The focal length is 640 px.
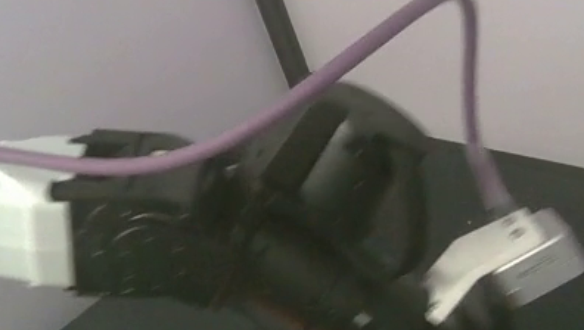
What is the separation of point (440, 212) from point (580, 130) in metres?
0.182

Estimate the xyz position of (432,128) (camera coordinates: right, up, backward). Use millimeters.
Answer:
(197, 50, -881)

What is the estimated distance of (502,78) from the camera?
2.434 feet

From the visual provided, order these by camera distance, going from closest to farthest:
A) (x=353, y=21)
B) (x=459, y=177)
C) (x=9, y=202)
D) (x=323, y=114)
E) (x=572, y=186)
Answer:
(x=9, y=202) → (x=323, y=114) → (x=572, y=186) → (x=459, y=177) → (x=353, y=21)

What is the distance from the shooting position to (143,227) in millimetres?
281

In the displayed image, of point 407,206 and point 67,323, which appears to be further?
point 67,323

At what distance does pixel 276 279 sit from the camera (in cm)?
30.0

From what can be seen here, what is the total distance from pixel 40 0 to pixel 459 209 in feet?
1.795

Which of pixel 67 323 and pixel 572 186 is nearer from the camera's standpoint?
pixel 572 186

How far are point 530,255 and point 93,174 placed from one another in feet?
0.670

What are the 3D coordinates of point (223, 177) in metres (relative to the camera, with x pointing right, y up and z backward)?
(-0.031, -0.006, -0.295)

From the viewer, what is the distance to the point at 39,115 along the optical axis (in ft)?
2.612

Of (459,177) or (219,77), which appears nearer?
(459,177)

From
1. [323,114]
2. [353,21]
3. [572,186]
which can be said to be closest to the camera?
[323,114]

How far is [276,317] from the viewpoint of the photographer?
314mm

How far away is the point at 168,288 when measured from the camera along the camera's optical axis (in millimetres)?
294

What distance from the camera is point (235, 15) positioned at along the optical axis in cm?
94.0

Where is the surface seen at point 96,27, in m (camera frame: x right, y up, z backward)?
(-0.244, 0.173, -0.819)

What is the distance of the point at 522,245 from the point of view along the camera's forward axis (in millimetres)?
305

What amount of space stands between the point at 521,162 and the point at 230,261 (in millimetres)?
543

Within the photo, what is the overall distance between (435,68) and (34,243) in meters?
0.626

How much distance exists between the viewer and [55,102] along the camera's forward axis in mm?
806

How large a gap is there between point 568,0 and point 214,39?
49.0 cm
